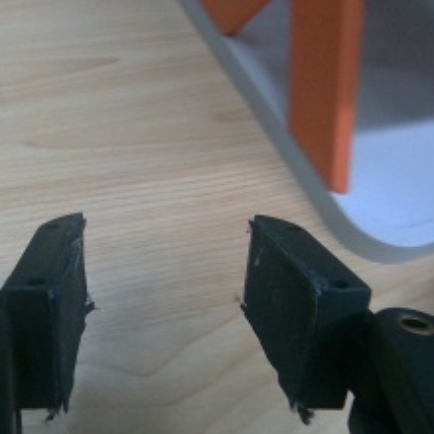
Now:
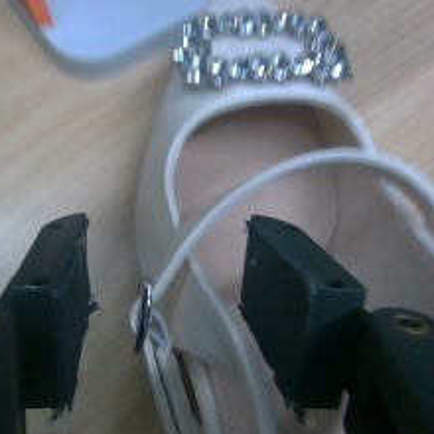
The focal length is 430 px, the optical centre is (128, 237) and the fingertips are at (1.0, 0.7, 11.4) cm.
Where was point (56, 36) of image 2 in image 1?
[347, 201]
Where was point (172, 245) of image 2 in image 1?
out of view
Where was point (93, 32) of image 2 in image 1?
[397, 209]
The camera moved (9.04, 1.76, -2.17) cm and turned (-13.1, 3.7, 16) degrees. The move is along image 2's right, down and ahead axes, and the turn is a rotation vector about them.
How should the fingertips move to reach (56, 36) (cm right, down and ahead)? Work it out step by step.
Same point in image 1: (347, 201)
Lens distortion: small
Without the rotation = (347, 201) rotated by (13.1, -3.7, -16) degrees = (293, 44)
Disparity in x = 293 - 56 = 237 px
Pixels from centre = 293 - 128 = 165 px
Depth = (focal length × move right - pixels from centre × move ahead) / disparity = (430 × 9.04 - 165 × (-2.17)) / 237 = (3887.2 - (-358.05)) / 237 = 4245.25 / 237 = 17.9 cm
Right of the camera = (x - centre x) × depth / focal length = (56 - 128) × 17.9 / 430 = -3.0 cm
Down from the camera = (y - centre y) × depth / focal length = (36 - 237) × 17.9 / 430 = -8.4 cm
From the fingertips = (right, down, depth) - fingertips = (-3.0, -8.4, 17.9) - (1.0, 0.7, 11.4) = (-4.0, -9.1, 6.5) cm
Between the fingers? no
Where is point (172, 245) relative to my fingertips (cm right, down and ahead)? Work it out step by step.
Same point in image 1: out of view, so can't triangulate
Depth by eye ≈ 12.7 cm
Right of the camera = (x - centre x) × depth / focal length = (172 - 128) × 12.7 / 430 = 1.3 cm
Down from the camera = (y - centre y) × depth / focal length = (245 - 237) × 12.7 / 430 = 0.2 cm
From the fingertips = (right, down, depth) - fingertips = (1.3, 0.2, 12.7) - (1.0, 0.7, 11.4) = (0.3, -0.5, 1.3) cm
Between the fingers? maybe
